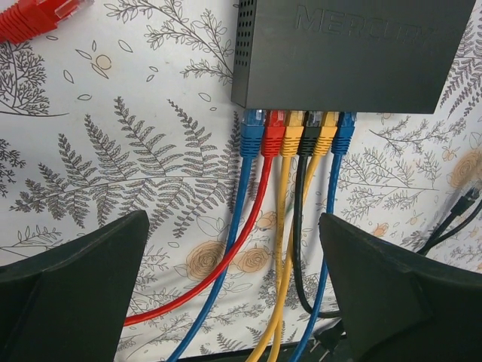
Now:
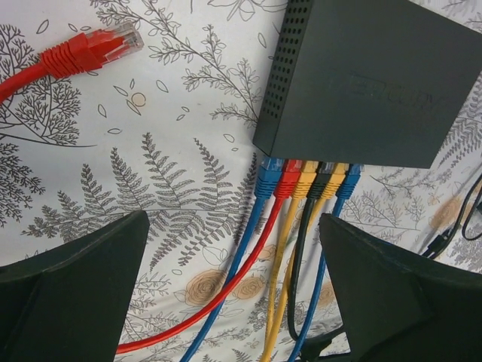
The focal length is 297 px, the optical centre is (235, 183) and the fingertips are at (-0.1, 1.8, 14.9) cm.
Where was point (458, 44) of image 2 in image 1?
out of view
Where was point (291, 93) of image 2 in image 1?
[256, 35]
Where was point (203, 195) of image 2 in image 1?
[188, 160]
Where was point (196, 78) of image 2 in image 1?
[160, 34]
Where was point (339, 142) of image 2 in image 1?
[320, 88]
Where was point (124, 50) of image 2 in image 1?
[74, 6]
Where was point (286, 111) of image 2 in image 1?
[254, 56]
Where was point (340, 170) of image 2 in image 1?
[330, 121]
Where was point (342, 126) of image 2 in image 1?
[321, 69]
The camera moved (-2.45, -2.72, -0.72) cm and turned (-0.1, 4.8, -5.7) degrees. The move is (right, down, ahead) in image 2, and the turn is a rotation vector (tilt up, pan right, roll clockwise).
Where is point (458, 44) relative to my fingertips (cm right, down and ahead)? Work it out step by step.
Same point in image 1: out of view, so can't triangulate
Depth by eye ≈ 19.2 cm
Right of the camera ≈ 14.7 cm
Down from the camera ≈ -9.1 cm
From the fingertips = (right, down, depth) − fingertips = (14.7, -9.1, 19.2) − (-0.1, 1.8, 14.9) = (14.8, -10.9, 4.3) cm
Between the fingers? no
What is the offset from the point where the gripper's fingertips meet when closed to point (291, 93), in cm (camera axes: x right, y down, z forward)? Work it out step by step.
Same point in image 1: (256, 35)
Lens distortion: small
With the camera's turn undone = (256, 35) rotated by (0.1, -4.8, 5.7) degrees = (246, 37)
Parallax in y = 37 − 93 = -56 px
Pixels from centre = 37 − 183 = -146 px
Depth = (focal length × move down − pixels from centre × move ahead) / parallax = (297 × (-2.72) − (-146) × (-0.72)) / (-56) = (-807.84 − 105.12) / (-56) = -912.96 / (-56) = 16.3 cm
Right of the camera = (x − centre x) × depth / focal length = (291 − 235) × 16.3 / 297 = 3.1 cm
Down from the camera = (y − centre y) × depth / focal length = (93 − 183) × 16.3 / 297 = -4.9 cm
From the fingertips = (right, down, depth) − fingertips = (3.1, -4.9, 16.3) − (-0.1, 1.8, 14.9) = (3.2, -6.7, 1.4) cm
Between the fingers? no
